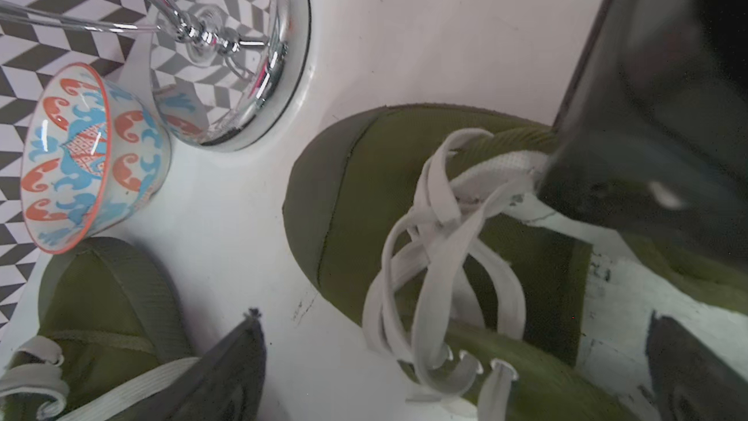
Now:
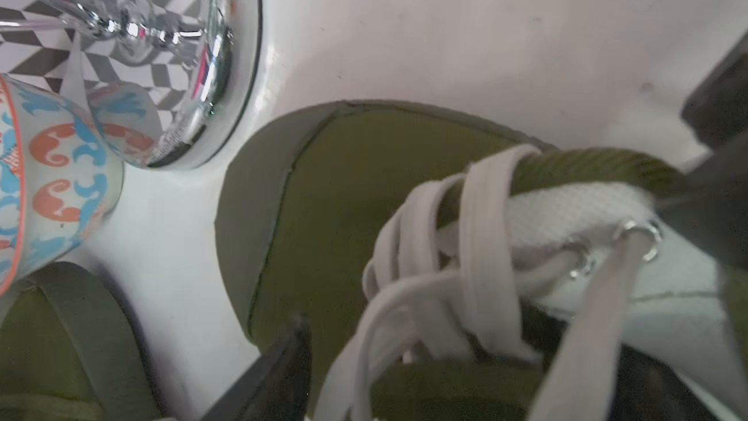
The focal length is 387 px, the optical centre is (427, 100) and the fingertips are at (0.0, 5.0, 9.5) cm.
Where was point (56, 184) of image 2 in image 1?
[129, 156]
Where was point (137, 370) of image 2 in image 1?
[176, 318]
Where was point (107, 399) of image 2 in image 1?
[155, 338]
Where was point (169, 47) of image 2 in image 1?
[229, 54]
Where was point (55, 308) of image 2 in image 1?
[108, 267]
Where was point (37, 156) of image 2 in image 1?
[119, 132]
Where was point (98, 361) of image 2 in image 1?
[147, 309]
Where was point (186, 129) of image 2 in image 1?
[240, 118]
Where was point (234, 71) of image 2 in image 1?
[283, 77]
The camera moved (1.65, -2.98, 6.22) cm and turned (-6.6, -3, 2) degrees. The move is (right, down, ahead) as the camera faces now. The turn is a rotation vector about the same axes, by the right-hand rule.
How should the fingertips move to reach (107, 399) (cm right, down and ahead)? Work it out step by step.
In image 1: (155, 338)
Lens distortion: small
Without the rotation = (155, 338) rotated by (6.6, 3, -2) degrees = (206, 282)
Disparity in y = 282 - 399 = -117 px
Pixels from centre = 282 - 100 = 182 px
Depth = (focal length × move down - pixels from centre × move ahead) / disparity = (387 × (-2.98) - 182 × 6.22) / (-117) = (-1153.26 - 1132.04) / (-117) = -2285.3 / (-117) = 19.5 cm
Right of the camera ≈ -16.3 cm
Down from the camera ≈ 14.1 cm
Offset = (right, down, depth) - fingertips = (-16.3, 14.1, 19.5) - (0.0, 5.0, 9.5) = (-16.3, 9.1, 10.0) cm
Between the fingers? no
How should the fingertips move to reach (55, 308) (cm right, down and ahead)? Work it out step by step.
In image 1: (108, 267)
Lens distortion: small
Without the rotation = (108, 267) rotated by (6.6, 3, -2) degrees = (158, 221)
Disparity in x = 158 - 55 = 103 px
Pixels from centre = 158 - 427 = -269 px
Depth = (focal length × move right - pixels from centre × move ahead) / disparity = (387 × 1.65 - (-269) × 6.22) / 103 = (638.55 - (-1673.18)) / 103 = 2311.73 / 103 = 22.4 cm
Right of the camera ≈ -21.7 cm
Down from the camera ≈ 11.2 cm
Offset = (right, down, depth) - fingertips = (-21.7, 11.2, 22.4) - (0.0, 5.0, 9.5) = (-21.7, 6.2, 12.9) cm
Between the fingers? no
